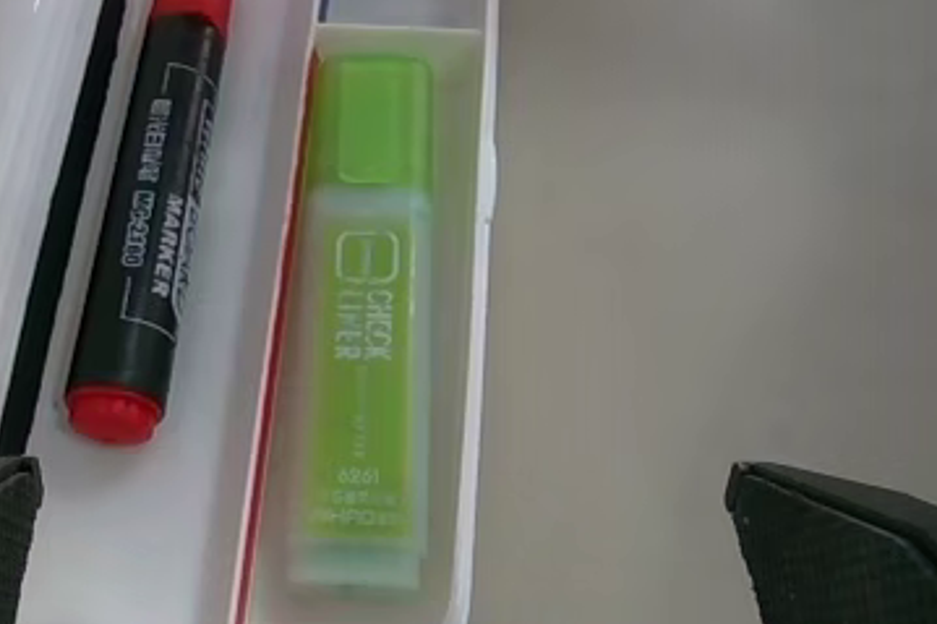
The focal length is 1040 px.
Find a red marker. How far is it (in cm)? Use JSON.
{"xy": [155, 178], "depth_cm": 20.0}
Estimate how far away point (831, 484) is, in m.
0.09
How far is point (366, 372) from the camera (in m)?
0.19
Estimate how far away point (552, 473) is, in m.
0.19
